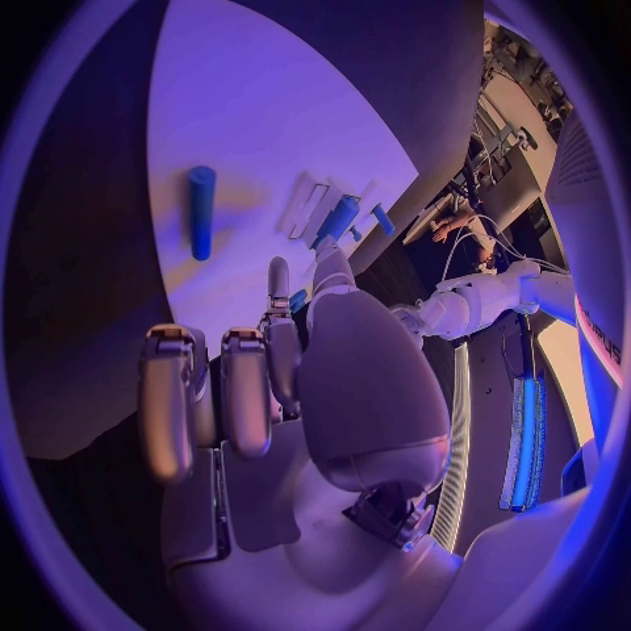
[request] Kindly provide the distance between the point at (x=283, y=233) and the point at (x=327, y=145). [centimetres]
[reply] 8.4 centimetres
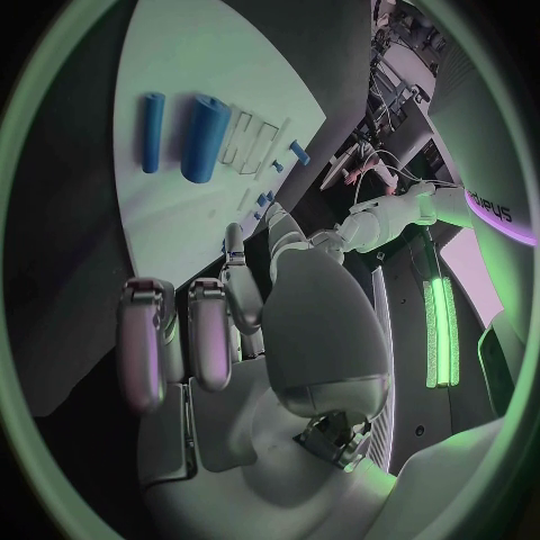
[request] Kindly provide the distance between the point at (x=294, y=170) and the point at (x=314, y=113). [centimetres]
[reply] 17.8 centimetres
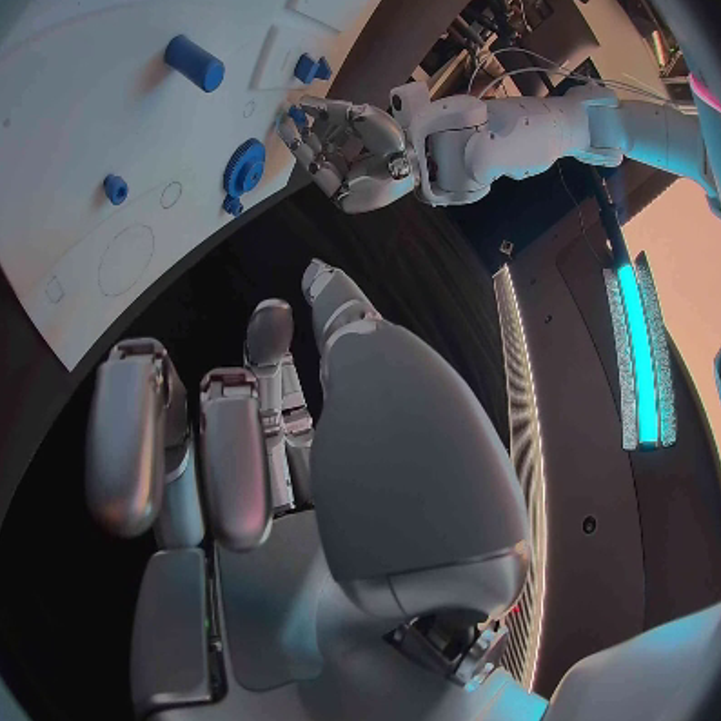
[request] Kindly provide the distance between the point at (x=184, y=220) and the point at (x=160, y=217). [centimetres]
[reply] 3.9 centimetres
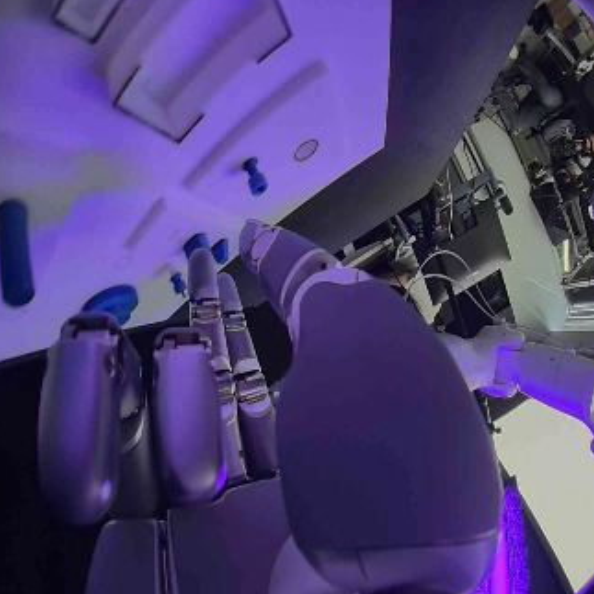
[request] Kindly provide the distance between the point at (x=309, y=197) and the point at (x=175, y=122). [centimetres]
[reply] 22.8 centimetres
